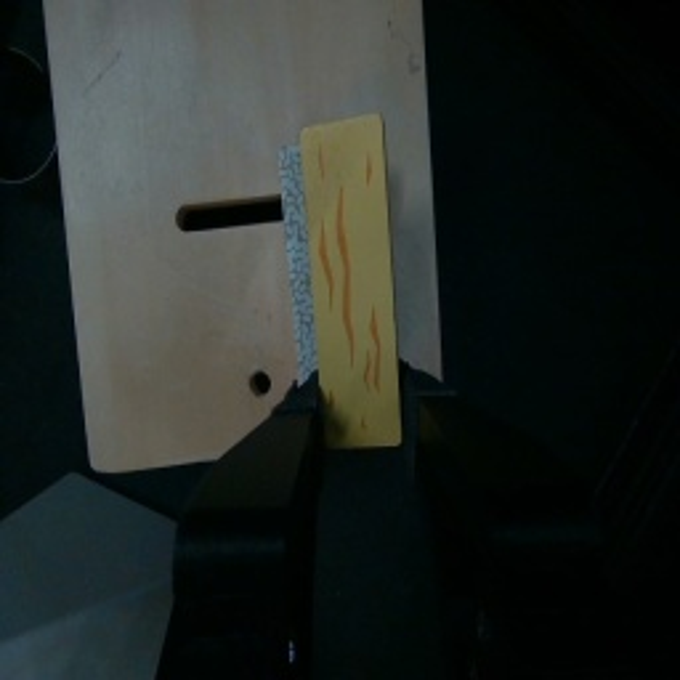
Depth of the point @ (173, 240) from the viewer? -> 16.5 centimetres.
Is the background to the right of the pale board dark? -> Yes, it is dark.
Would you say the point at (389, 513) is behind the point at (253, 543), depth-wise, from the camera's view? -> yes
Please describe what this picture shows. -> A dark gripper holds a flat yellow piece with orange streaks over a pale, wood-like board, with a speckled strip visible beside the piece.
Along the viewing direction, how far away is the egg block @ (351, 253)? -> Estimated at 11.9 centimetres.
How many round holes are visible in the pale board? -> There is one round hole visible in the board.
